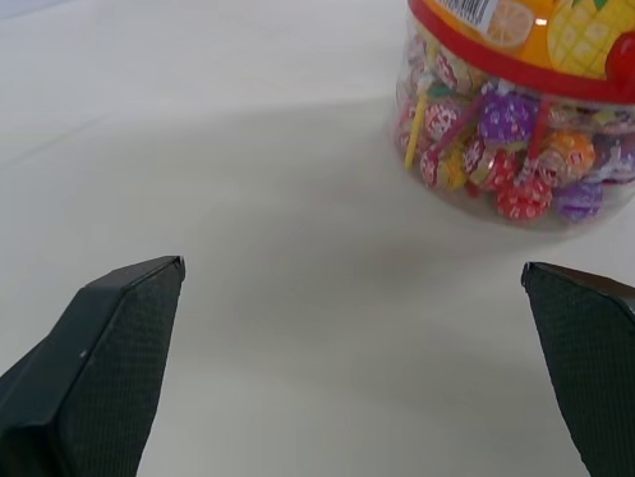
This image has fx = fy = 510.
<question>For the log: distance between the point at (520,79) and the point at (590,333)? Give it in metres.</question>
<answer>0.124 m.</answer>
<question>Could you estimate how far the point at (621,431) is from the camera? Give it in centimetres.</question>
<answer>7.0 cm.</answer>
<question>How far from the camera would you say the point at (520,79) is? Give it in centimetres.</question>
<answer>17.6 cm.</answer>
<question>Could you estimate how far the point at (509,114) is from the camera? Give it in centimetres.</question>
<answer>18.7 cm.</answer>
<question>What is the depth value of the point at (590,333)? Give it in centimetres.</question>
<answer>7.8 cm.</answer>
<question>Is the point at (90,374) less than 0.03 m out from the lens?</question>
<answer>No.</answer>
